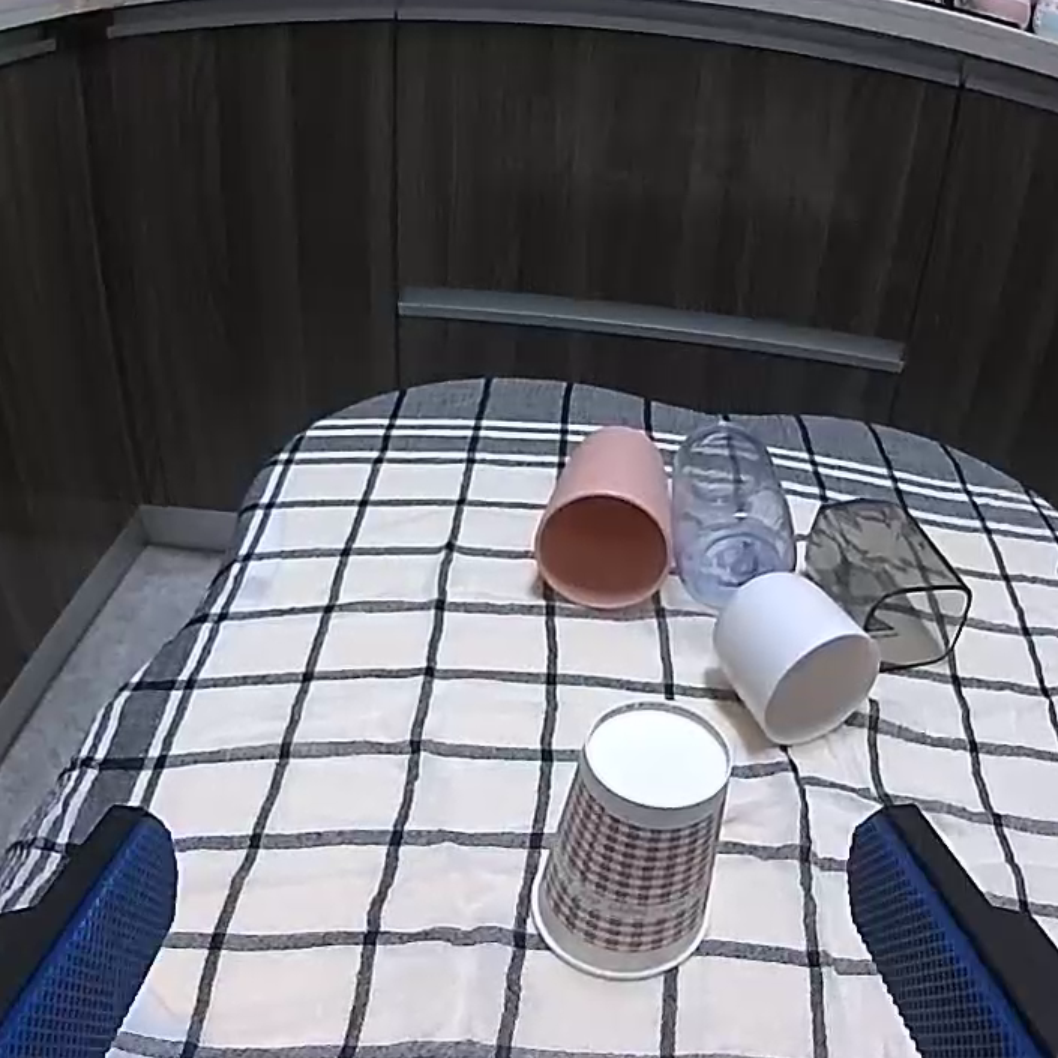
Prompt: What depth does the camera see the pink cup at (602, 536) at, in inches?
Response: approx. 20.2 in

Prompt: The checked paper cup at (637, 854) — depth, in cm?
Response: approx. 29.9 cm

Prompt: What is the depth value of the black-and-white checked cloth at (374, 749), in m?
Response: approx. 0.422 m

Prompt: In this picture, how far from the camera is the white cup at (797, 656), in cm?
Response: approx. 40.2 cm

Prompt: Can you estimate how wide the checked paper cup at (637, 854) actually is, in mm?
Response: approx. 57 mm

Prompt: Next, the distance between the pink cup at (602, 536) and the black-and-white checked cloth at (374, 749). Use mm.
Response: approx. 178 mm

